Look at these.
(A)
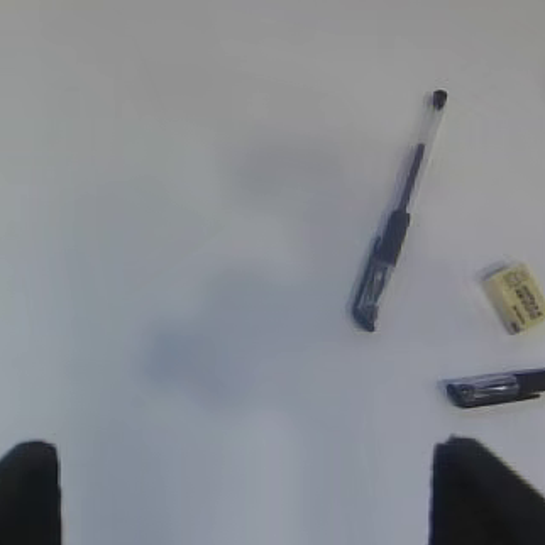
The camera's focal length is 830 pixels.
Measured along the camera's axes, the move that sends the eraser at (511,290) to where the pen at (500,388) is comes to 11 millimetres left, 48 millimetres down and 17 millimetres back.
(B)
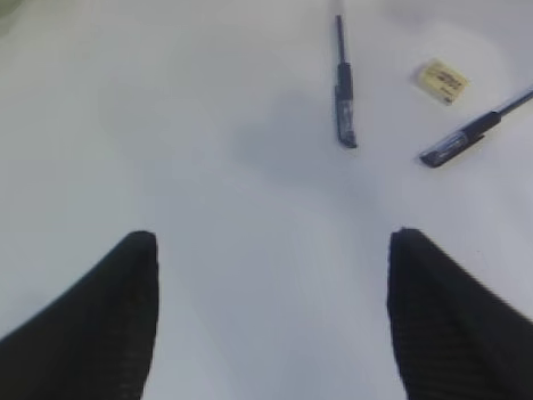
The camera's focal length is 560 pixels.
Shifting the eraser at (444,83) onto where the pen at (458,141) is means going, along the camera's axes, 5 millimetres right, 43 millimetres down and 16 millimetres back.
